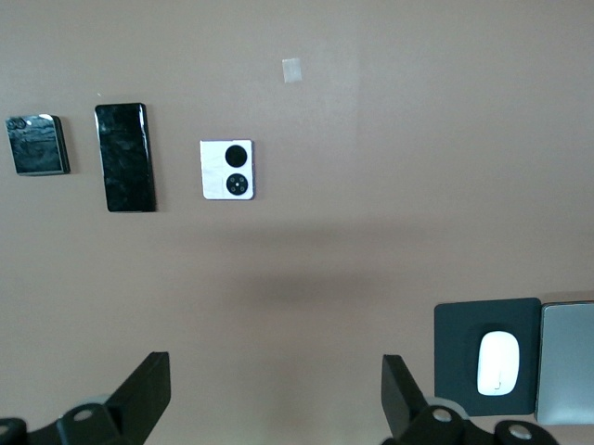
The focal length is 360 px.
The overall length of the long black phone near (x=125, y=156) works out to 16 centimeters.
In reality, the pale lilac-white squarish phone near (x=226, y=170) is 8 centimeters wide.
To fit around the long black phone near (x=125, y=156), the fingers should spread 8 centimeters.
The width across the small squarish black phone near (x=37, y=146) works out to 8 centimeters.
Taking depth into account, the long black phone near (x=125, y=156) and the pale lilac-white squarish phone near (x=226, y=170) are 15 centimeters apart.
